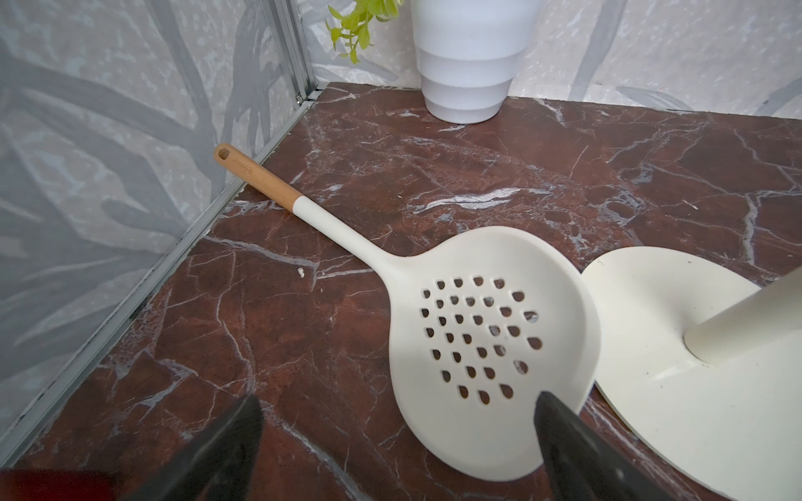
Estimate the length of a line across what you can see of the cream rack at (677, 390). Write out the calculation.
Real size ≈ 13.6 cm
Edges: (691, 254), (691, 478)
Apparent size = 478 − 254 = 224 px
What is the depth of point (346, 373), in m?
0.169
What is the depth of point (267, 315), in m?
0.192
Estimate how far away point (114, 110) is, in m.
0.231
